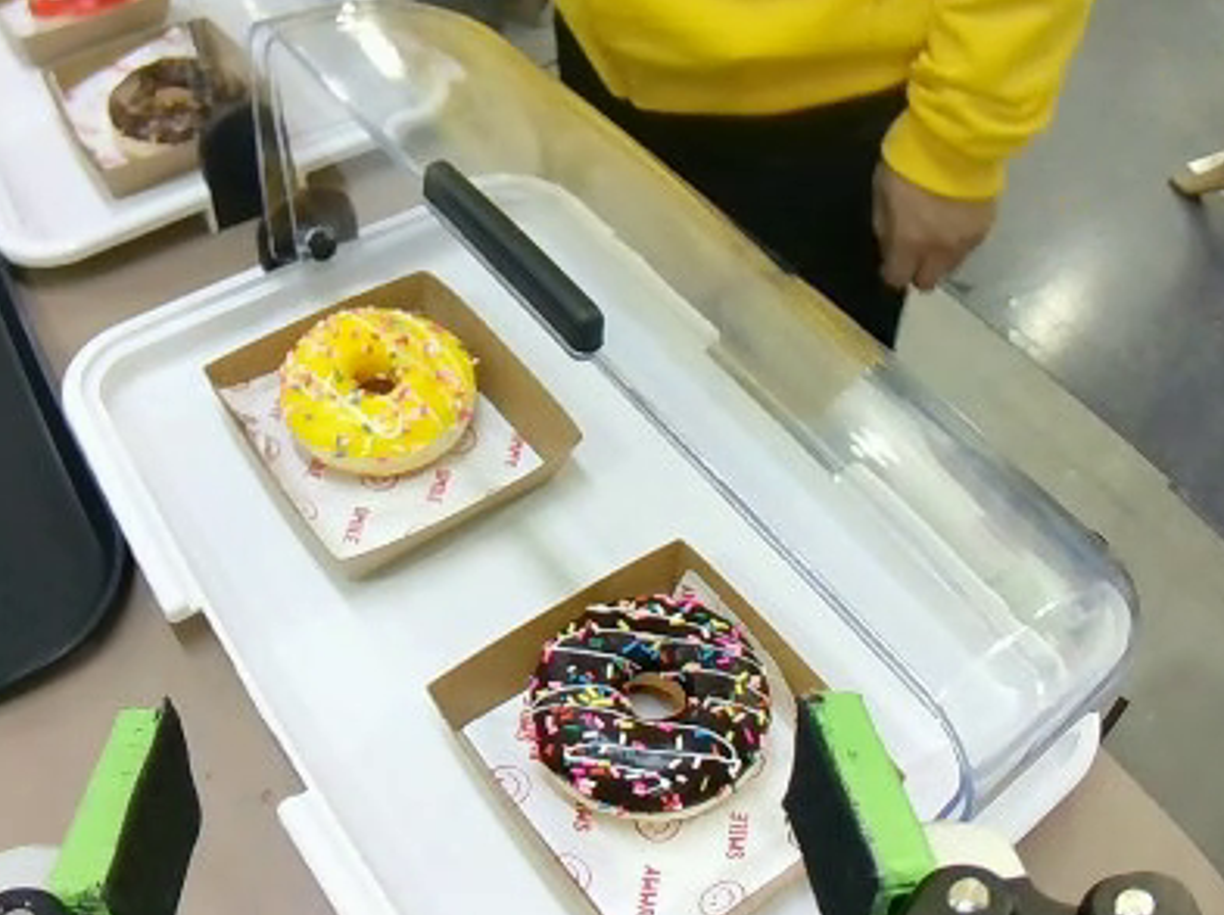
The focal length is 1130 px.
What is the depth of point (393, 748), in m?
0.433
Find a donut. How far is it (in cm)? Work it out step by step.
Location: (674, 648)
Opposite edges: (530, 727), (766, 687)
Size in pixels = √((766 - 530)² + (727 - 687)²) = 239 px
Physical size ≈ 9.3 cm
Distance from the camera = focal length · physical size / size in pixels = 1130 · 9.3 / 239 = 44.0 cm
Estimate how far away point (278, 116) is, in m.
0.551
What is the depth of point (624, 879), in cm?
39.8
